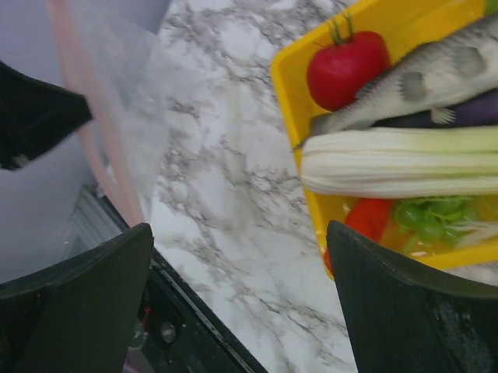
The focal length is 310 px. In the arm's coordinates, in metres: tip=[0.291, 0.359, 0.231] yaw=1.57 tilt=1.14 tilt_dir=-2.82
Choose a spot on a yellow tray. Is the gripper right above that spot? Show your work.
Yellow tray: at (407, 23)
Where the gripper would land: (361, 232)
Offset right in the picture: about 0.066 m
Offset up in the picture: about 0.207 m
Picture right, in the arm's axes = (cos(yaw), sin(yaw)) = (cos(1.57), sin(1.57)) = (0.001, 1.000)
Picture up, in the arm's axes = (-sin(yaw), cos(yaw)) = (-1.000, 0.001)
Move = offset right * picture right + offset up * picture up = 0.066 * (0.001, 1.000) + 0.207 * (-1.000, 0.001) = (-0.207, 0.066) m
Target = tip + move = (0.291, 0.359) + (-0.207, 0.066) = (0.084, 0.425) m
Distance to move = sqrt((-0.207)^2 + 0.066^2) = 0.217 m
Lined up (within 0.02 m)? 0.217 >= 0.02, so no
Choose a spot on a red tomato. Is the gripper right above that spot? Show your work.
Red tomato: at (339, 69)
Where the gripper would land: (361, 232)
Offset right in the picture: about 0.014 m (as if seen from straight overhead; perspective puts the point's pixel left of the landing spot)
Offset up in the picture: about 0.142 m
Picture right, in the arm's axes = (cos(yaw), sin(yaw)) = (cos(1.57), sin(1.57)) = (0.001, 1.000)
Picture up, in the arm's axes = (-sin(yaw), cos(yaw)) = (-1.000, 0.001)
Move = offset right * picture right + offset up * picture up = 0.014 * (0.001, 1.000) + 0.142 * (-1.000, 0.001) = (-0.142, 0.014) m
Target = tip + move = (0.291, 0.359) + (-0.142, 0.014) = (0.149, 0.373) m
Distance to move = sqrt((-0.142)^2 + 0.014^2) = 0.143 m
Lined up (within 0.02 m)? 0.143 >= 0.02, so no
